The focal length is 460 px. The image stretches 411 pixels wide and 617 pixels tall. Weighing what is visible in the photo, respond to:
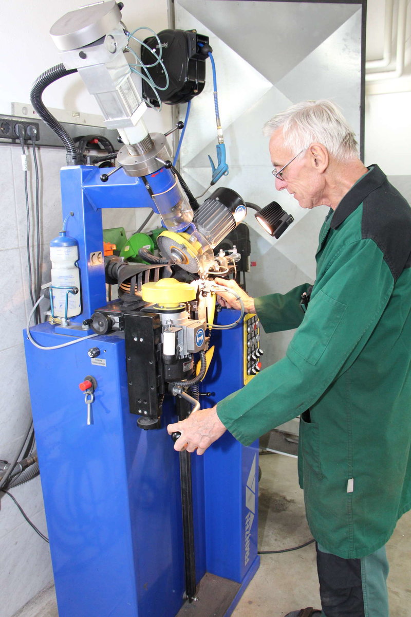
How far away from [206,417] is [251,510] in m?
0.89

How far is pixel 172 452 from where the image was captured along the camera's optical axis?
61.9 inches

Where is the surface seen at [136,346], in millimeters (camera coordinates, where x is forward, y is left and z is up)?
(1228, 183, -101)

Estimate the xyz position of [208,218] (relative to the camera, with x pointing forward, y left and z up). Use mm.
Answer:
(1359, -8, 265)

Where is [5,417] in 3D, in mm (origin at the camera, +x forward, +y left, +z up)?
(1558, 677, -368)

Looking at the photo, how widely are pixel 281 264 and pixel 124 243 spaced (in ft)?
3.57

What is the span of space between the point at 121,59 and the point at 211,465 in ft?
4.61

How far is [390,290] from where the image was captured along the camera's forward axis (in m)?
1.09

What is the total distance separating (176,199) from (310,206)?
404mm

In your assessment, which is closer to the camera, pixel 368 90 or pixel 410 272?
pixel 410 272

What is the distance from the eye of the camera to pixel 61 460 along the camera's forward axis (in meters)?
1.44

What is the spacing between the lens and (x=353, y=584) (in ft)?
4.33

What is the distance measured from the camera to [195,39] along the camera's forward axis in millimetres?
2086

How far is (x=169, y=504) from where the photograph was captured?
1577mm

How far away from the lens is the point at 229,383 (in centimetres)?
168

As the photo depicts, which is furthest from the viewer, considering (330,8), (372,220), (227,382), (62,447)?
(330,8)

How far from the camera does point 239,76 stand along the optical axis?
2.41m

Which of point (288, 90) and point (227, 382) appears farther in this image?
point (288, 90)

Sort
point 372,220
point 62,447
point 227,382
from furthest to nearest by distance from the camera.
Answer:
1. point 227,382
2. point 62,447
3. point 372,220

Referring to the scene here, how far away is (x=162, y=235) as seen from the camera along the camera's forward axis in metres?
1.34

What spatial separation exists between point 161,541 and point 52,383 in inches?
25.7

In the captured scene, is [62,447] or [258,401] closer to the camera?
[258,401]

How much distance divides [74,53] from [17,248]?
0.76 m
